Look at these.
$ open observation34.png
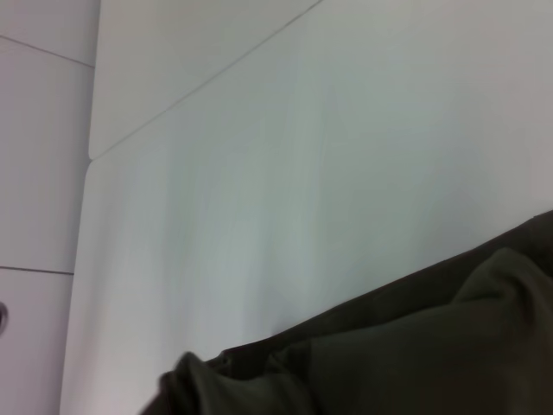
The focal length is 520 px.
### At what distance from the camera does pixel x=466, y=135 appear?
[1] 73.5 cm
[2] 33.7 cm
[2]

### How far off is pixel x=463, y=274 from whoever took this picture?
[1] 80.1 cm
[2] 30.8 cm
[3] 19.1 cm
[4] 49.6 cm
[2]

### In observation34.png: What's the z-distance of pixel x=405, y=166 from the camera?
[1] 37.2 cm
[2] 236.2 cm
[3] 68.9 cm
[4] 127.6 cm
[1]

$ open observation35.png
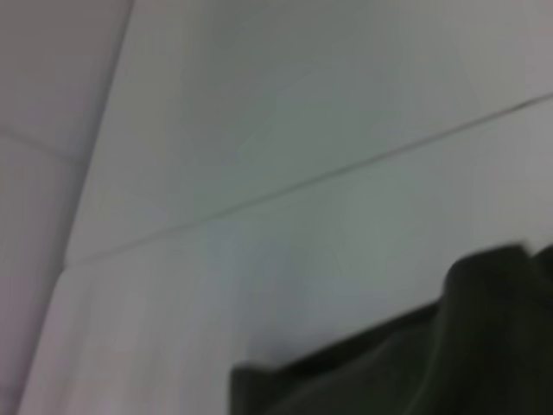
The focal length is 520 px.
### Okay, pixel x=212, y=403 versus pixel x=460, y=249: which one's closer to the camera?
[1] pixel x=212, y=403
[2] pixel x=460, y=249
[2]

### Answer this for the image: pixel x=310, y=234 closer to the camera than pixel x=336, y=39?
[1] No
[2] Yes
[2]

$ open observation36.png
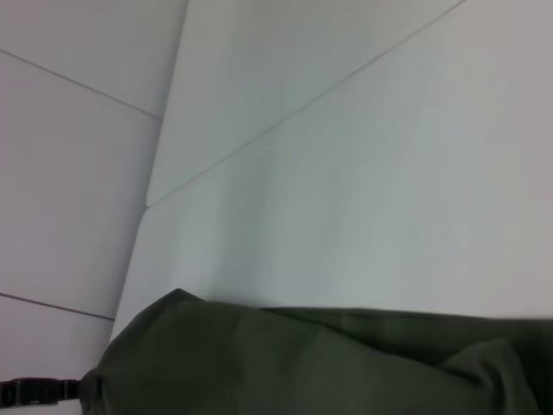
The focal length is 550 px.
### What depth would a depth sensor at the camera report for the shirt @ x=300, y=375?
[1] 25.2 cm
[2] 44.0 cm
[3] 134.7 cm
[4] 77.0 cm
[2]

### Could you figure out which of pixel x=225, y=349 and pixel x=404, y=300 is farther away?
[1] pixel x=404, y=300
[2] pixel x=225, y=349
[2]

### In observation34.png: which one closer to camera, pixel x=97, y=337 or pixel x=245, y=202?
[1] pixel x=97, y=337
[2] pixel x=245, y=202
[2]

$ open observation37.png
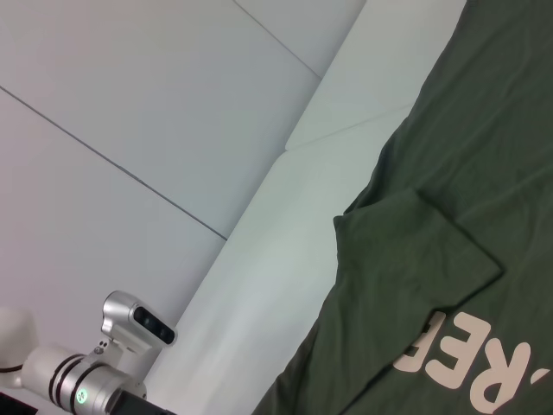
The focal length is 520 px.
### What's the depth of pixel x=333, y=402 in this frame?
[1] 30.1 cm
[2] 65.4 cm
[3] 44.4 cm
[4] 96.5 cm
[3]

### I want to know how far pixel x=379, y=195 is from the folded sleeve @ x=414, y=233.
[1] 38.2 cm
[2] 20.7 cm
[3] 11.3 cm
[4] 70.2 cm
[3]

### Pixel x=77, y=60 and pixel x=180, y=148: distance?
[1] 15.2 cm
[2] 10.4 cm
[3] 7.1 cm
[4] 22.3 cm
[4]

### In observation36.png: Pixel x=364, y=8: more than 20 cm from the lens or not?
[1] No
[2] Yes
[2]

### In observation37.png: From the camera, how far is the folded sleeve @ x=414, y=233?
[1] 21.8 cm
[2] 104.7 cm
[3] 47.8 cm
[3]

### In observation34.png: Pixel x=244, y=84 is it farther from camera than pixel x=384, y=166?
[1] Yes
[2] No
[1]

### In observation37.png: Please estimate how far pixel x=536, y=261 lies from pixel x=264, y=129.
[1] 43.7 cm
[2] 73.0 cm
[2]

